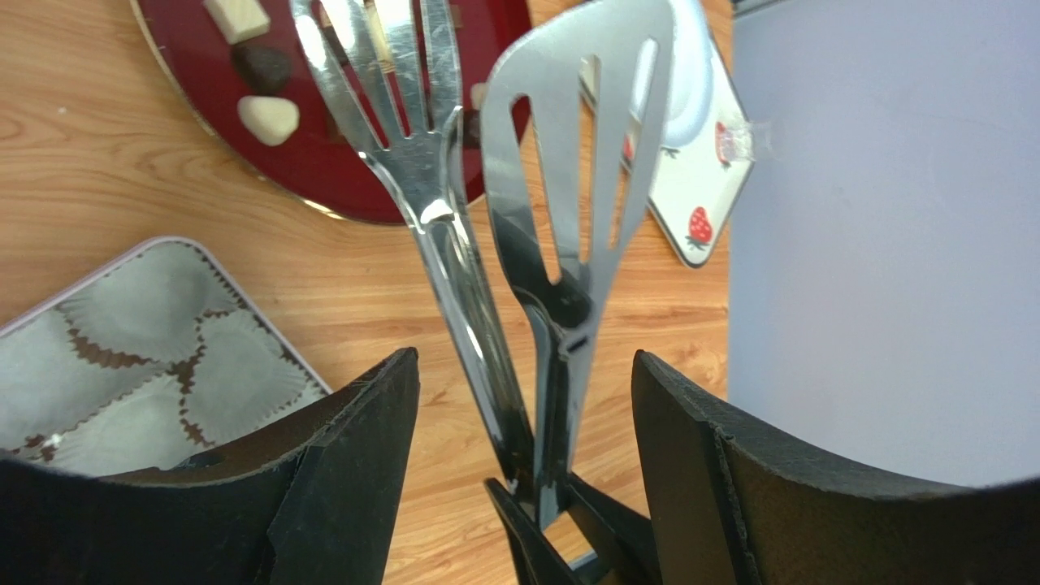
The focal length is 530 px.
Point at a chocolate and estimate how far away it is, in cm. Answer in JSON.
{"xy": [262, 63], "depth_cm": 32.5}
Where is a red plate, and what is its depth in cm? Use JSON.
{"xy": [312, 165], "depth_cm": 36.3}
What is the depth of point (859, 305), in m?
0.71
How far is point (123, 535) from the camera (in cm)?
4.4
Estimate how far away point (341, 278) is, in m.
0.39
